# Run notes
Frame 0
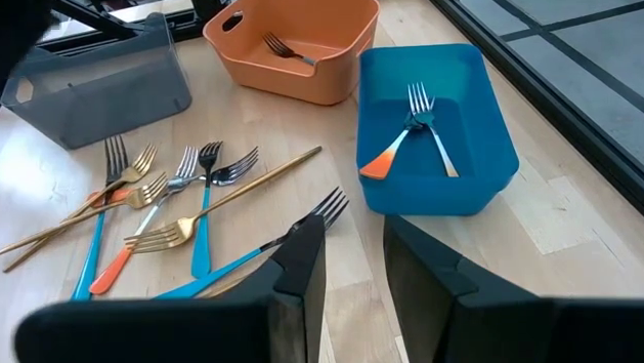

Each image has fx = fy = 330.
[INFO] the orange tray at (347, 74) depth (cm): 38.3
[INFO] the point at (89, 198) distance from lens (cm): 36.7
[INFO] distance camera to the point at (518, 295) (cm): 6.1
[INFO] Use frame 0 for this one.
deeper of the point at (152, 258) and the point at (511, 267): point at (152, 258)
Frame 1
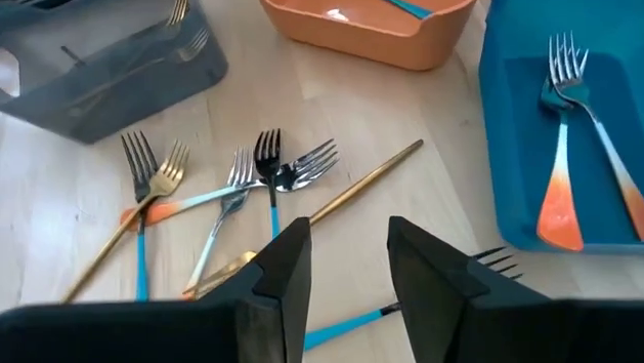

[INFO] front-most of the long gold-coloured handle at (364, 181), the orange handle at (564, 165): orange handle
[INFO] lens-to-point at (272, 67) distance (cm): 33.2
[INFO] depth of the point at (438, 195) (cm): 25.6
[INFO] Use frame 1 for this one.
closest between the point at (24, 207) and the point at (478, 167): point at (478, 167)
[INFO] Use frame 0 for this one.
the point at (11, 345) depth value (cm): 28.2
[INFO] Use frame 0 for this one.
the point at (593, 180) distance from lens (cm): 31.7
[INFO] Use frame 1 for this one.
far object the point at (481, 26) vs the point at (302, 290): point at (481, 26)
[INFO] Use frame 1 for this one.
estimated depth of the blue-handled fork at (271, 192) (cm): 27.3
